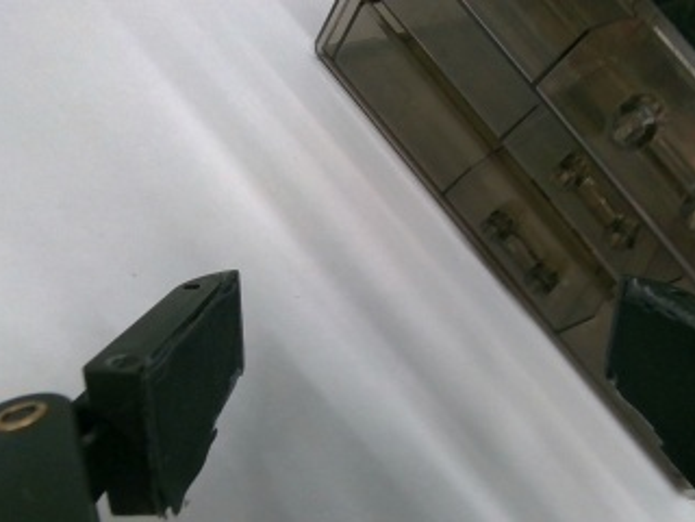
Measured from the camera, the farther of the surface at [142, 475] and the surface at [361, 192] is the surface at [361, 192].
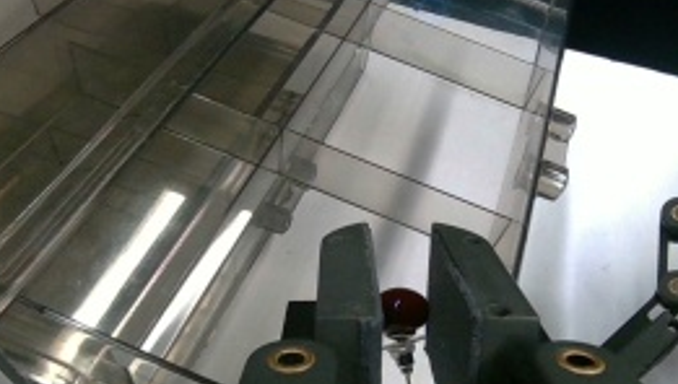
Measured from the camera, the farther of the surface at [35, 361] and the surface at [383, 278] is the surface at [383, 278].
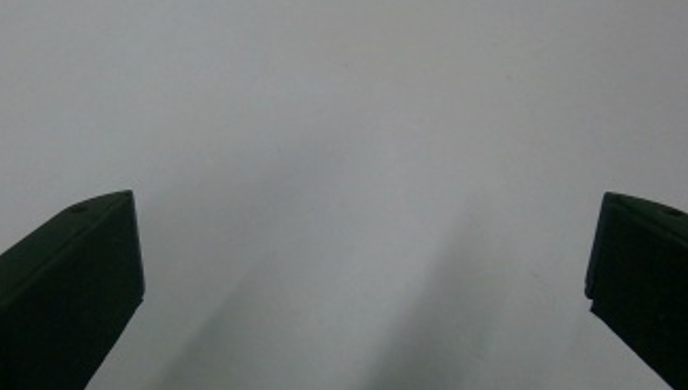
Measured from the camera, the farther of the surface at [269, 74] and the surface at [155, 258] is the surface at [269, 74].
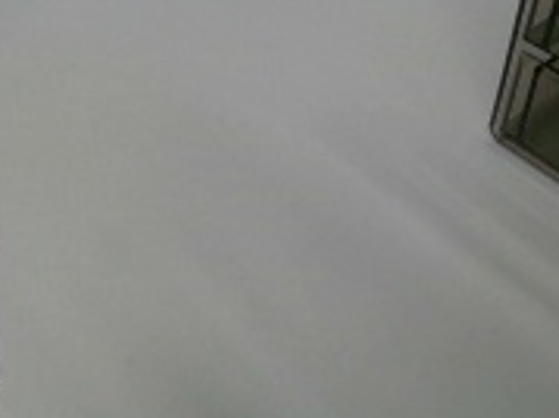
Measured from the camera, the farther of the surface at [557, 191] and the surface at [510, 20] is the surface at [510, 20].
